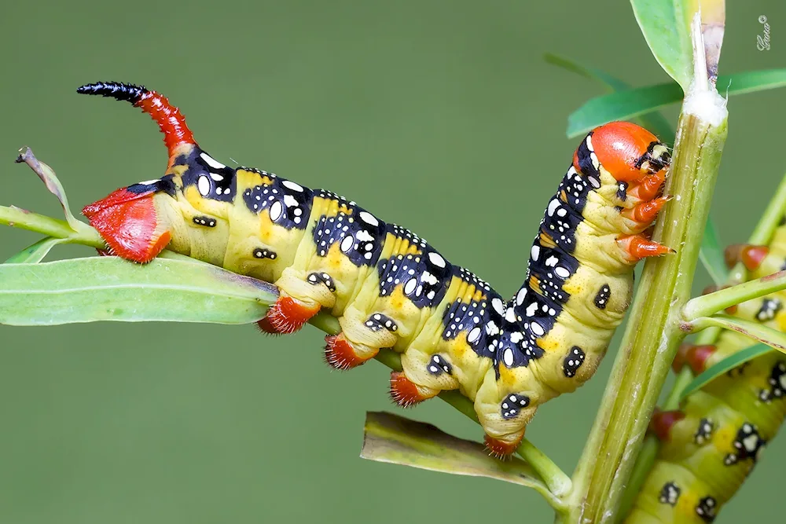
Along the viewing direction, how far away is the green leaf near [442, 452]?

4.7 inches

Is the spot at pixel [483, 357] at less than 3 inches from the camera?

no

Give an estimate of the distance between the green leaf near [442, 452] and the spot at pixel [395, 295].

0.7 inches

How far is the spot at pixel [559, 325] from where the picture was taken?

5.0 inches

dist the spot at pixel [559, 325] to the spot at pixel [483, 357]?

0.3 inches

